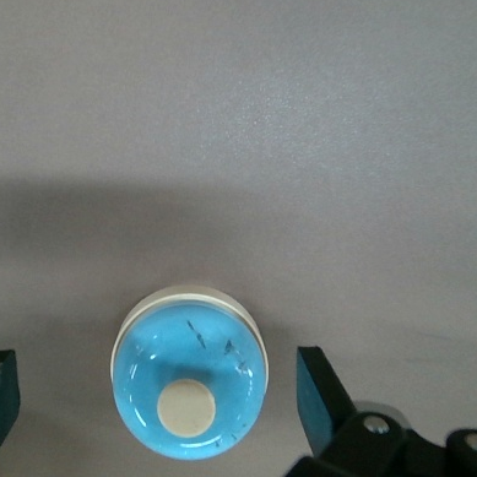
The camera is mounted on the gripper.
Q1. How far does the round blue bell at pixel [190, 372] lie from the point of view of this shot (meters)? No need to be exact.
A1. 0.16 m

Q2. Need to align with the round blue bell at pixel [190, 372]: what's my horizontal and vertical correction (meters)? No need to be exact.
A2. right: 0.01 m, then down: 0.01 m

